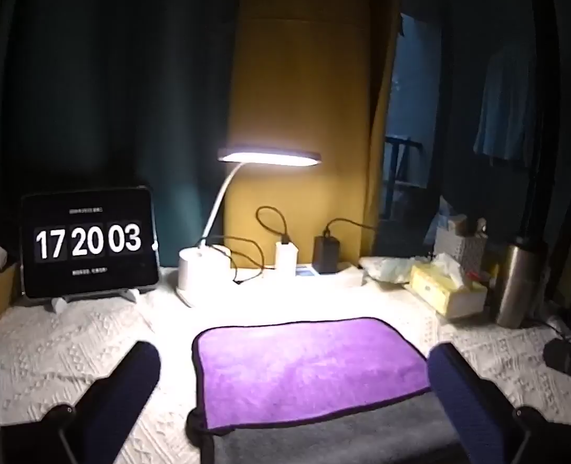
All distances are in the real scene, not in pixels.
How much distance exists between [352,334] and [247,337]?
155 mm

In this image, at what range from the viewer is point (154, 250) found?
53.7 centimetres

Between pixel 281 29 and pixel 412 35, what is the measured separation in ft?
8.19

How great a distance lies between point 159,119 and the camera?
0.52 m

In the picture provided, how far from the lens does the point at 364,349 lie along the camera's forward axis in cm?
41.8

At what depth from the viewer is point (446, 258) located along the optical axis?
0.53m

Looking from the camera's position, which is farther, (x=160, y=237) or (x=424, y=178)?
(x=424, y=178)

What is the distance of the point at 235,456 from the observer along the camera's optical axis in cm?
22.6

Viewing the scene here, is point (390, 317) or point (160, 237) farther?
point (160, 237)

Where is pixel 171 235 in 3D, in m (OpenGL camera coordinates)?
(-0.218, -0.004, -0.591)

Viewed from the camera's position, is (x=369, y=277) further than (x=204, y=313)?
Yes

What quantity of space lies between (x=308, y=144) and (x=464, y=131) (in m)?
1.97

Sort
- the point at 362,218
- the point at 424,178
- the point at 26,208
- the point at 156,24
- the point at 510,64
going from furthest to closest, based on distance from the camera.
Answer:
1. the point at 424,178
2. the point at 510,64
3. the point at 362,218
4. the point at 156,24
5. the point at 26,208

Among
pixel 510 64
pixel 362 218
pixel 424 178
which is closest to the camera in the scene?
pixel 362 218

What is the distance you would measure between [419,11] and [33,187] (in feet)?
9.40

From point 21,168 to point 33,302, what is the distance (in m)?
0.26

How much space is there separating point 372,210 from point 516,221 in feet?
5.24

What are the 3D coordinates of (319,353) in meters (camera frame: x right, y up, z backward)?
(0.045, -0.160, -0.405)

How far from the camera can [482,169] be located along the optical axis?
187.7 centimetres

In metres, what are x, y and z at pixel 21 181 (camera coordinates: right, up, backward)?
(-0.505, 0.109, -0.460)

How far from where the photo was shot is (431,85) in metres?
2.23

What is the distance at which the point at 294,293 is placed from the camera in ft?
1.92

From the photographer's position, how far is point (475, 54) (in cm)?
174.9
